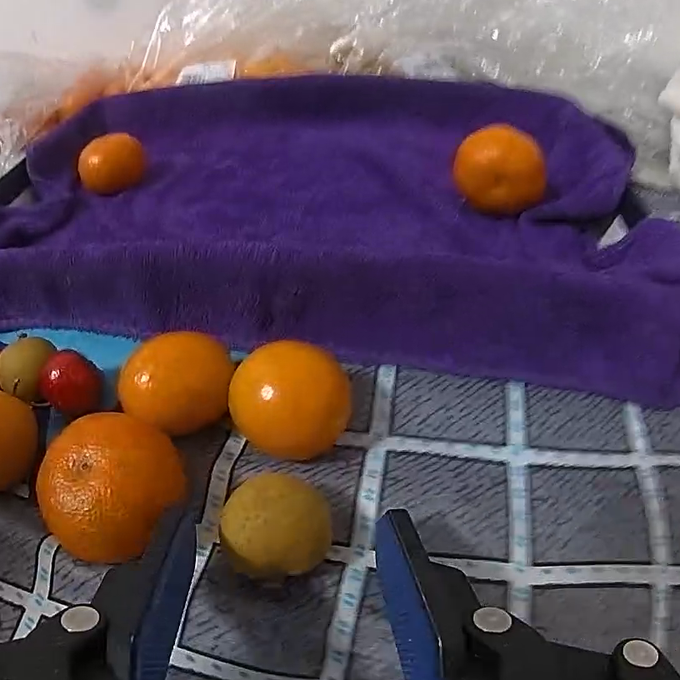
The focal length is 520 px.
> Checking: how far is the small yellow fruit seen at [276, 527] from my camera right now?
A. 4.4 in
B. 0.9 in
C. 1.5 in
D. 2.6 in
A.
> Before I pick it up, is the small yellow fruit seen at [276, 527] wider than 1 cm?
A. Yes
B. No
A.
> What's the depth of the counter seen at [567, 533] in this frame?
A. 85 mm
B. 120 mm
B.
